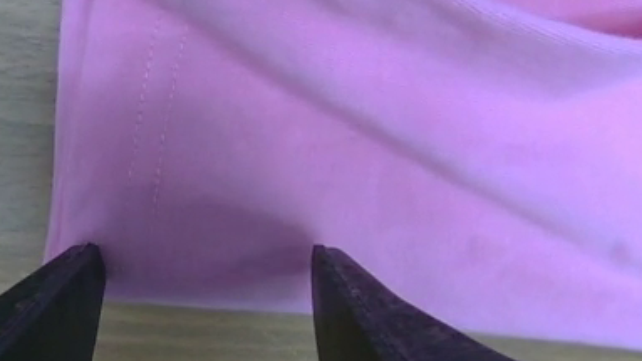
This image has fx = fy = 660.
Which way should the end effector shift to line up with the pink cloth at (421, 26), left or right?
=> right
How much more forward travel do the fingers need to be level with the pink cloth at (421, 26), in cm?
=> around 4.0 centimetres
